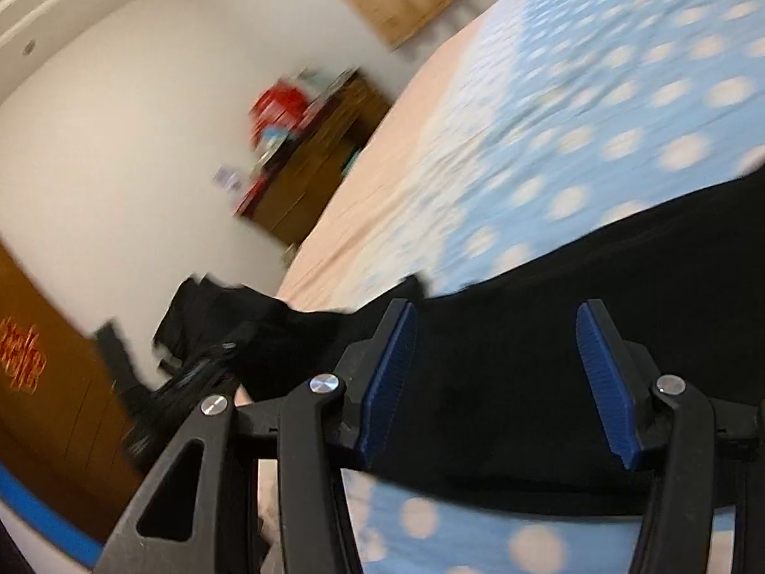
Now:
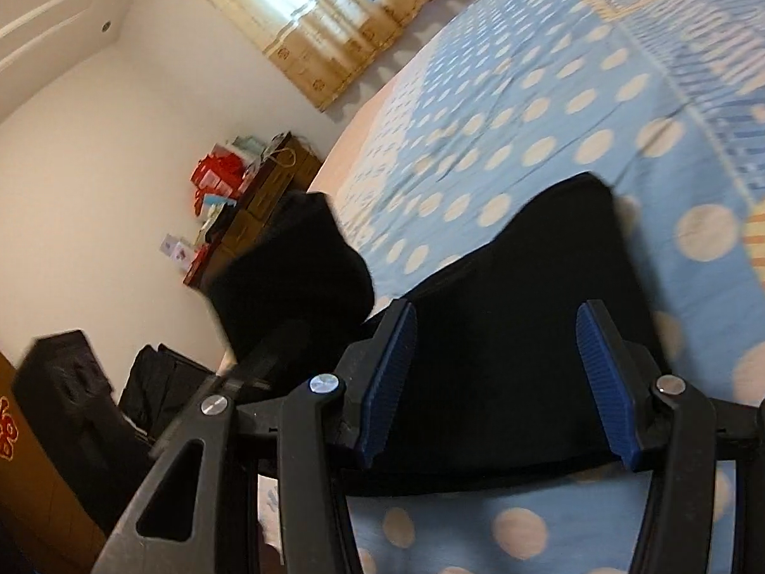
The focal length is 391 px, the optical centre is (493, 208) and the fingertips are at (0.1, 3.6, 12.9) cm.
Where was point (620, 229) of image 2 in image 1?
out of view
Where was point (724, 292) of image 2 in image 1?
out of view
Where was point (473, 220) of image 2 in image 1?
[651, 162]
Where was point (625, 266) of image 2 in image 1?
out of view
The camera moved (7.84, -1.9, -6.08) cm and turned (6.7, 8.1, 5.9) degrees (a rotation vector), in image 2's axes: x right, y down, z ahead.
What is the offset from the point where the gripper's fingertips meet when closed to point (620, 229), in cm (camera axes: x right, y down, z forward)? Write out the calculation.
Same point in image 1: out of view, so can't triangulate
Estimated depth ≈ 18.0 cm
Right of the camera ≈ 6.1 cm
Down from the camera ≈ 1.0 cm
From the fingertips = (right, down, depth) − fingertips = (6.1, 1.0, 18.0) − (0.1, 3.6, 12.9) = (6.0, -2.6, 5.1) cm
Would the fingertips close on that exact spot? no
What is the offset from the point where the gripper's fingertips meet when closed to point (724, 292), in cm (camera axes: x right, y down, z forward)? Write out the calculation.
Same point in image 1: out of view, so can't triangulate
Estimated depth ≈ 14.4 cm
Right of the camera ≈ 9.9 cm
Down from the camera ≈ 3.6 cm
From the fingertips = (right, down, depth) − fingertips = (9.9, 3.6, 14.4) − (0.1, 3.6, 12.9) = (9.8, 0.0, 1.5) cm
Would the fingertips close on that exact spot? no
